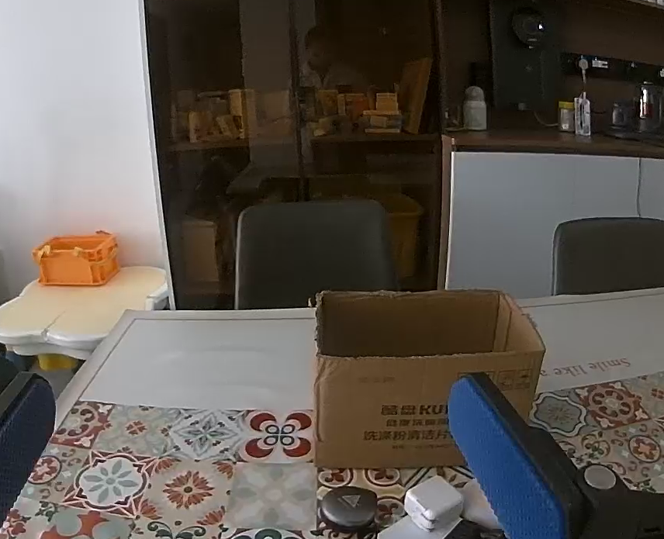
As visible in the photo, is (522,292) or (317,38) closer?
(317,38)

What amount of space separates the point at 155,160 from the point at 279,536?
1.171 meters

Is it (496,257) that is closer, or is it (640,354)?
(640,354)

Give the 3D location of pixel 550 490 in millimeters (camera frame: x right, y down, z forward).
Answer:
(40, 39, 73)

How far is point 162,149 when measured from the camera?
1313mm

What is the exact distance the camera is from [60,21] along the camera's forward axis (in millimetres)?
1443

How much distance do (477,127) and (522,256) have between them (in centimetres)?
43.3

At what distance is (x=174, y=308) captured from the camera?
1.489m

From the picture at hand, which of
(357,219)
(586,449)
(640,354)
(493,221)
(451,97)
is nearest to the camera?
(586,449)

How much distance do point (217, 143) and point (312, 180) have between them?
0.306 metres

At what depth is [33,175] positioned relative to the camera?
64.55 inches

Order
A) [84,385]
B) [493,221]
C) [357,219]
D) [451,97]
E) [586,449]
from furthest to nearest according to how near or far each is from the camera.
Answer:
[451,97]
[493,221]
[357,219]
[84,385]
[586,449]

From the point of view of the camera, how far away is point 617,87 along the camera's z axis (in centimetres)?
155.3

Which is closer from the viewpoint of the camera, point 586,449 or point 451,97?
point 586,449

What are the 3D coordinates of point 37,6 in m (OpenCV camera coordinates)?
(-1.133, -1.050, 1.411)

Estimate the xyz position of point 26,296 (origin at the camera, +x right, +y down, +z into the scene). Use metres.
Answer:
(-1.105, 0.115, 1.484)

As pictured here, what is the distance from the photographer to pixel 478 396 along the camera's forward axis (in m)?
0.104

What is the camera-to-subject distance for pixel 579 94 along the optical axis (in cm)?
156.4

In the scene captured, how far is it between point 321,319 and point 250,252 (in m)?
0.654

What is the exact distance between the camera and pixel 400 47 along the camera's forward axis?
127.0 centimetres

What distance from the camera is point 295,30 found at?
1.223 metres

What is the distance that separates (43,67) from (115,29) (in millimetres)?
344

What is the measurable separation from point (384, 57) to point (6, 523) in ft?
4.493
